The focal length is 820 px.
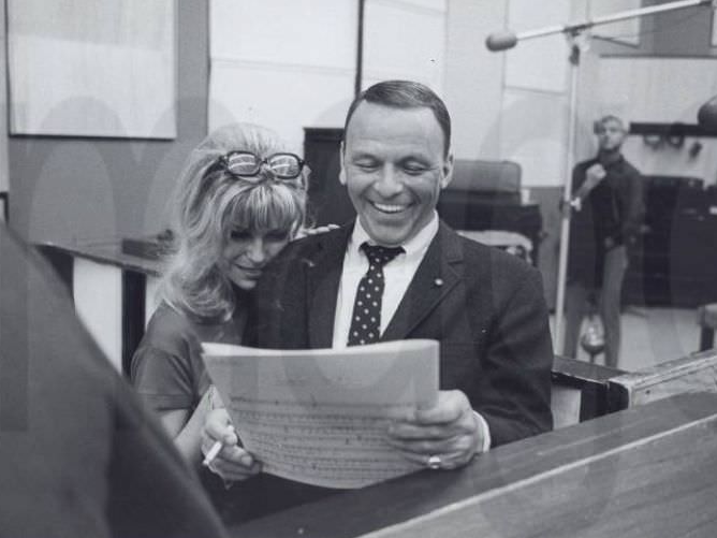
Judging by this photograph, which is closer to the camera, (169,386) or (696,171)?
(169,386)

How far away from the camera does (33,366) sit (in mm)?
420

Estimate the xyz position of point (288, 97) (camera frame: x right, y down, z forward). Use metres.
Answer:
(-0.33, -0.81, 3.90)

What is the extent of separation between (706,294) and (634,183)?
1702 millimetres

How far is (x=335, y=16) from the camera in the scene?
131 inches

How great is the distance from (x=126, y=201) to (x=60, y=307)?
2861 mm

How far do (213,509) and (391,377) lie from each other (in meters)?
0.34

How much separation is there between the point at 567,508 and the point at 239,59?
2.87 meters

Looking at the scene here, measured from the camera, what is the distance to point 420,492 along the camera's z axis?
838mm

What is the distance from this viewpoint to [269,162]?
1.48 meters

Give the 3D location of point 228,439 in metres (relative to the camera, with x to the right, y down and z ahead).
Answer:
(-0.17, 0.22, 1.05)

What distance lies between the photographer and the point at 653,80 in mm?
6078

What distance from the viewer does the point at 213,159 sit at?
148 cm

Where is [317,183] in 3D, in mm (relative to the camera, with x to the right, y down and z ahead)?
(-151, -313, 2999)

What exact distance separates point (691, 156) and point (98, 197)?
480cm

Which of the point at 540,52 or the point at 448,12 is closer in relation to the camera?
the point at 448,12

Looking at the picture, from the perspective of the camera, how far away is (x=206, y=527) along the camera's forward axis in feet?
1.52

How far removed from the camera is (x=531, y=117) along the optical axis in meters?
5.94

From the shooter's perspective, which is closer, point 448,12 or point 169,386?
point 169,386

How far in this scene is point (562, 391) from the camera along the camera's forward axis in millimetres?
1483

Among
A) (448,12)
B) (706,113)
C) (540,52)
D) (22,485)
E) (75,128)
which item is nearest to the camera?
(22,485)

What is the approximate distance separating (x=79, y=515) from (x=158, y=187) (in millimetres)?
3018

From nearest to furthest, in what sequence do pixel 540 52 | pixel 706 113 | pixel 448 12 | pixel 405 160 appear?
pixel 405 160
pixel 706 113
pixel 448 12
pixel 540 52
